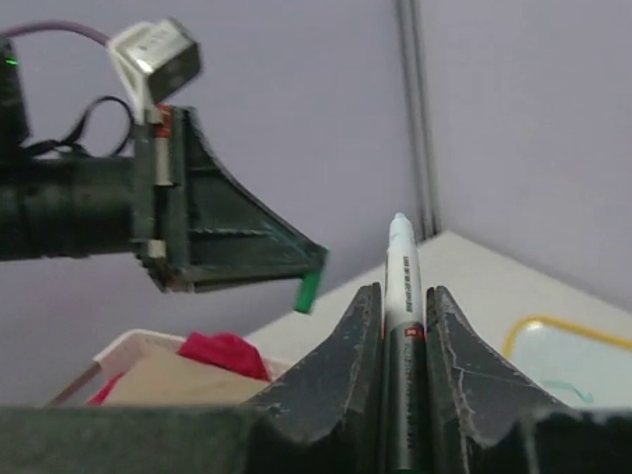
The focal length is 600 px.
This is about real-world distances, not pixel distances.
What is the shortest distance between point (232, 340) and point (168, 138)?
0.409 m

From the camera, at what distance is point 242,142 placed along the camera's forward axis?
0.870 metres

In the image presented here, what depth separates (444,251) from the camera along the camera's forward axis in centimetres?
101.3

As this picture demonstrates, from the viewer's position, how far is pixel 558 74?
2.431 feet

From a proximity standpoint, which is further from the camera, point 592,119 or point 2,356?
point 2,356

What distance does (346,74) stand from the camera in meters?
0.925

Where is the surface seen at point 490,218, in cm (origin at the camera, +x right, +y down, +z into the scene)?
(28.8, -3.1, 96.5)

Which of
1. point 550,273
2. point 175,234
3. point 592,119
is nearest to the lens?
point 175,234

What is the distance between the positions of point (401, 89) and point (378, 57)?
7.2 centimetres

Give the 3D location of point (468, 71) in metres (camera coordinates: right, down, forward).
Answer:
(0.229, -0.249, 0.880)

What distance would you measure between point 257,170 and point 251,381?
13.04 inches

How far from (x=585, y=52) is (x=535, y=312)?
14.17 inches

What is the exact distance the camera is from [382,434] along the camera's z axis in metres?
0.104

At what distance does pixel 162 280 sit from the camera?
0.352m

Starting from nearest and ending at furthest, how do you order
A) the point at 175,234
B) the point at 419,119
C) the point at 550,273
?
the point at 175,234
the point at 550,273
the point at 419,119

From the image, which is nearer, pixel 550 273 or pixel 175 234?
pixel 175 234

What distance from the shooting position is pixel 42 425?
37 mm

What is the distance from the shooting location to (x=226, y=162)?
0.865 metres

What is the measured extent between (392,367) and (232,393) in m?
0.578

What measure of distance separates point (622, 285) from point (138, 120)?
69.0 centimetres

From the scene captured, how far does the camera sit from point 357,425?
0.076 m

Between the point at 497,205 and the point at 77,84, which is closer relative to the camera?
the point at 77,84

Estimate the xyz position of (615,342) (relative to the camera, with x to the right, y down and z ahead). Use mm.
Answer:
(210, 74, 396)
